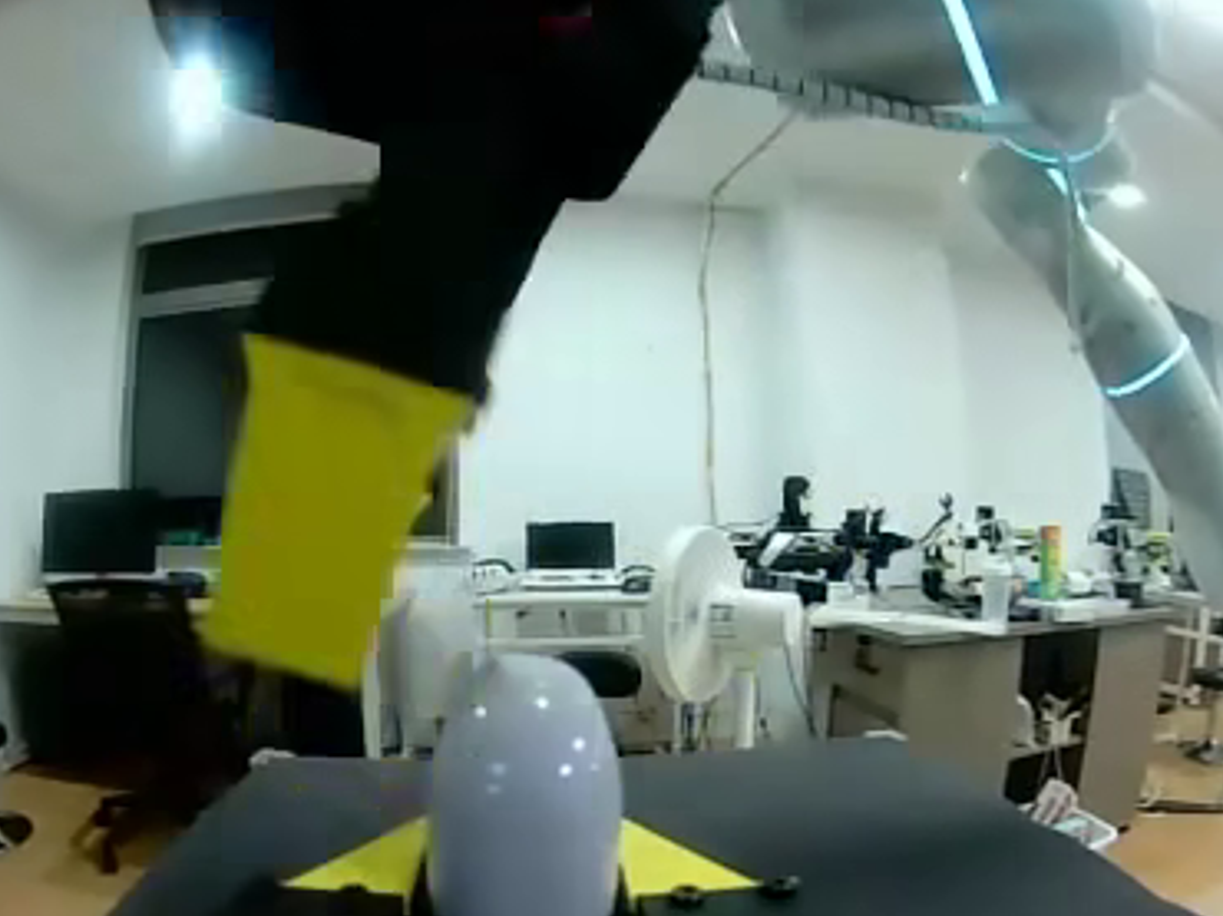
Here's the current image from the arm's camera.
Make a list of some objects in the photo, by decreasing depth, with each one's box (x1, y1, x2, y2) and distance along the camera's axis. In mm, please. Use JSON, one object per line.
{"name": "black computer monitor", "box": [152, 496, 225, 546], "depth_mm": 2967}
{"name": "black computer monitor", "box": [526, 522, 615, 569], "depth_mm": 2690}
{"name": "black computer monitor", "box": [40, 489, 155, 575], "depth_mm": 2424}
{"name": "black office chair", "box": [559, 651, 645, 701], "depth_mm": 2022}
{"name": "black office chair", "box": [50, 579, 248, 873], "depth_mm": 1708}
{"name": "white electric fan", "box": [645, 526, 803, 747], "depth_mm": 1238}

